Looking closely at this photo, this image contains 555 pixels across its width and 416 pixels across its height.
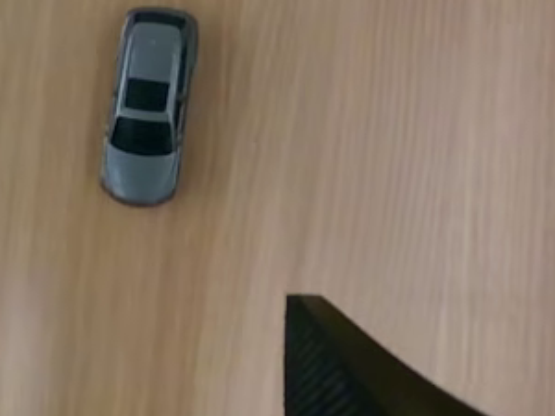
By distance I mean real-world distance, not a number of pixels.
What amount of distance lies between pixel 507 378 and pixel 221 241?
4.51 inches

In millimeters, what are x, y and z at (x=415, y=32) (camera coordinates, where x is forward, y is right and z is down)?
(264, 50, -64)

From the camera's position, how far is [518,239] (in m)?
0.274

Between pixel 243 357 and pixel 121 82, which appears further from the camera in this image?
pixel 243 357

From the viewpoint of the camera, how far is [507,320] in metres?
0.276

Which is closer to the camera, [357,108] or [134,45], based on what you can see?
[134,45]

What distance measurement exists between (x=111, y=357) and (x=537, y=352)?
15.3 cm

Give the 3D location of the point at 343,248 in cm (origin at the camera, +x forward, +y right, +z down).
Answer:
(26.4, 2.3, 1.4)

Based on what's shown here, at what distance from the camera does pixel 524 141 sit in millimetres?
273

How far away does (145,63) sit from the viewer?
0.230 meters

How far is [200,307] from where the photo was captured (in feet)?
0.842

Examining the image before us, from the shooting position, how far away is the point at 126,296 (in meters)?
0.252

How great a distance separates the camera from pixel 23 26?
9.44 inches

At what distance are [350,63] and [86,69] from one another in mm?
95

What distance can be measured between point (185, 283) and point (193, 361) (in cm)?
2.7

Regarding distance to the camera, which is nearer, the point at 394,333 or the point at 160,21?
the point at 160,21

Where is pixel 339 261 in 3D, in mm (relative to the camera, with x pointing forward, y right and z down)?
(264, 21, 19)

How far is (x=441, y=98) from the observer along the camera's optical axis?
0.267 metres

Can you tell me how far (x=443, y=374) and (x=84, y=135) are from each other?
0.154 m

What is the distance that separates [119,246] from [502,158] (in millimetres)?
142

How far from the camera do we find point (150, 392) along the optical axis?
25.6cm
